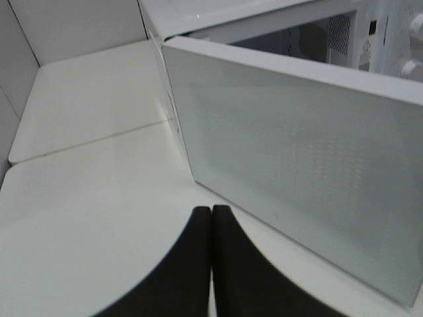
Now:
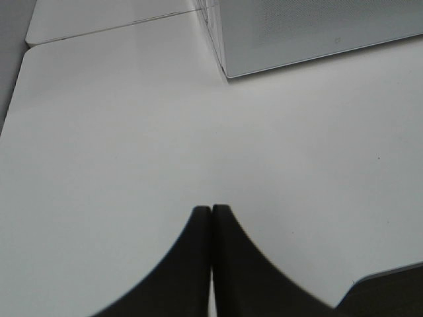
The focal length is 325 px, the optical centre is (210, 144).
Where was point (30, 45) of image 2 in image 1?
[12, 164]
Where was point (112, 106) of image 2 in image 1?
[91, 216]
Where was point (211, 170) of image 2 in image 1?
hidden
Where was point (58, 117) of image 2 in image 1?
[37, 232]
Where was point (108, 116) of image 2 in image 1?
[87, 226]
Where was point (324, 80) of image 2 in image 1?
hidden
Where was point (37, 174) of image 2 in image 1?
[14, 295]
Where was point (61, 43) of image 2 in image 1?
[43, 159]
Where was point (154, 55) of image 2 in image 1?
[132, 162]
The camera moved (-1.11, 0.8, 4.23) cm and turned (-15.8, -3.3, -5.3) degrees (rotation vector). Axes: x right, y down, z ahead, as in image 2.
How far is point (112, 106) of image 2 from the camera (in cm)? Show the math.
In image 1: (91, 216)
Lens distortion: small
Corrected for the turn = (91, 216) rotated by (15.8, 3.3, 5.3) degrees = (112, 115)
Disparity in y = 115 - 106 = 9 px, too small to triangulate
Depth: about 52.2 cm
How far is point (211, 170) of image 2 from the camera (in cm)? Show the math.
In image 1: hidden, so can't triangulate
Depth: about 42.2 cm
